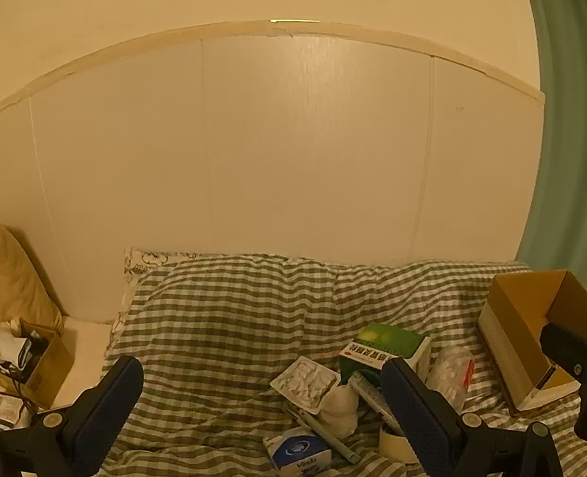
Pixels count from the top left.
distance between point 476,147 and point 254,150 (cm): 42.7
Euclidean the white blister tray located at 305,380–point 425,432 (cm): 27.2
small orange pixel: not found
the checked bedspread located at 226,321 observed depth (cm): 36.2
point 323,344 depth (from camera) (cm): 37.6
closer one (point 132,373, the Vinda tissue pack): point 132,373
